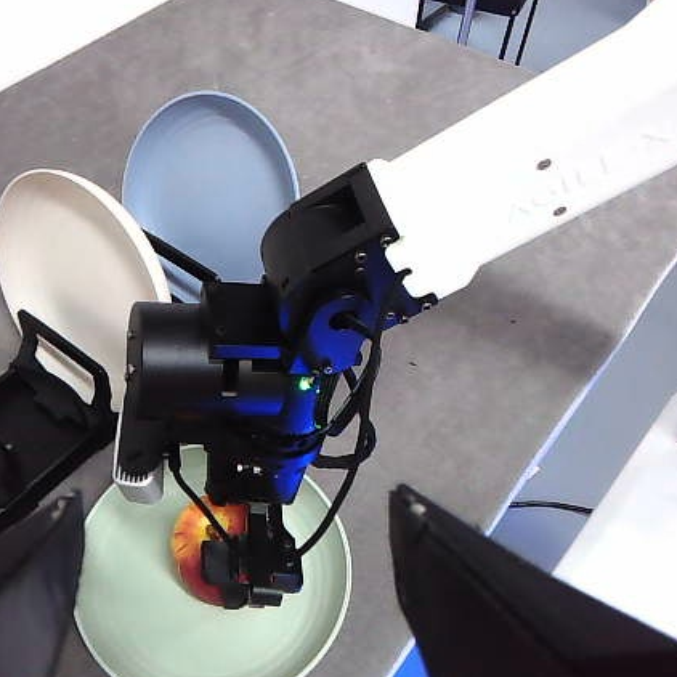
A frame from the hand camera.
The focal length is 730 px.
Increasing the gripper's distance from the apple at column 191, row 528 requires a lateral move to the right.
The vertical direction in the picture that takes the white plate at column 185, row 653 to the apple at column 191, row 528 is up.
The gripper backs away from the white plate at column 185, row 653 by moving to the right.
